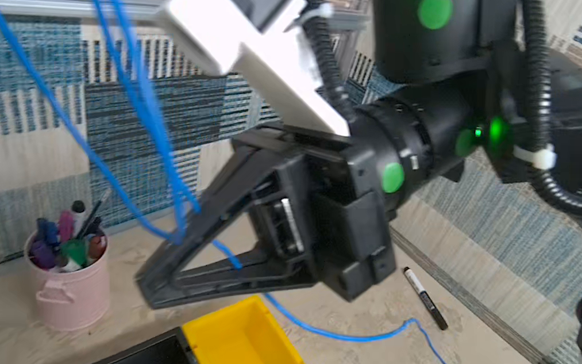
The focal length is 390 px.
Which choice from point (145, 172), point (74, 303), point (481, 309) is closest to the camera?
point (74, 303)

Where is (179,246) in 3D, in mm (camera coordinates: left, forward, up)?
(48, 174, -27)

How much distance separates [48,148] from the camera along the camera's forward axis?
60.9cm

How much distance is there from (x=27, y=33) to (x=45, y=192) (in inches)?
9.20

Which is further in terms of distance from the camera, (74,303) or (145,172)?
(145,172)

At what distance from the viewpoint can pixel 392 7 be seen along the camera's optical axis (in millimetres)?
192

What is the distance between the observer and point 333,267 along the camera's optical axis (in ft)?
0.577

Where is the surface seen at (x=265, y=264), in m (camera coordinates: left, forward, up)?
(0.012, 0.198, -0.040)

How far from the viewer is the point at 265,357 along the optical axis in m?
0.586

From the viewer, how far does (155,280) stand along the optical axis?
6.87 inches

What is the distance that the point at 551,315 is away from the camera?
73.0 cm

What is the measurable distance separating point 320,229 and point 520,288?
0.770m

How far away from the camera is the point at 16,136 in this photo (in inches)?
22.51

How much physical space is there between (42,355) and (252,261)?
0.484 meters

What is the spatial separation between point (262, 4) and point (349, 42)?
2.639ft

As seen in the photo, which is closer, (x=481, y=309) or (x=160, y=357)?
(x=160, y=357)

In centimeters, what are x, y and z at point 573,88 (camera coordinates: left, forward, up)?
(-15.4, 19.8, 4.7)

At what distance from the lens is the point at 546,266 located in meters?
0.715

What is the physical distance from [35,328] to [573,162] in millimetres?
652

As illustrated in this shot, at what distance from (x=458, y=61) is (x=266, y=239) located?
0.429ft

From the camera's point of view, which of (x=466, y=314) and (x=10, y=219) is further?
(x=466, y=314)

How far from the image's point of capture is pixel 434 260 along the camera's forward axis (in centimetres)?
89.7

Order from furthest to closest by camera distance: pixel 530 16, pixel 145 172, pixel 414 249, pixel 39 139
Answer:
pixel 414 249 → pixel 145 172 → pixel 39 139 → pixel 530 16
